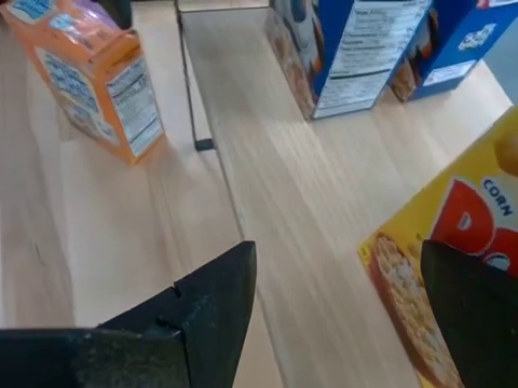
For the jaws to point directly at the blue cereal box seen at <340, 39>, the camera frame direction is up.
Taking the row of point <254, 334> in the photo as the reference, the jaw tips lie above it.
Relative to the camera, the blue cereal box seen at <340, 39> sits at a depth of 5.5 inches.
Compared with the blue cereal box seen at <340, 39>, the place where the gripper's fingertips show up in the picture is lower.
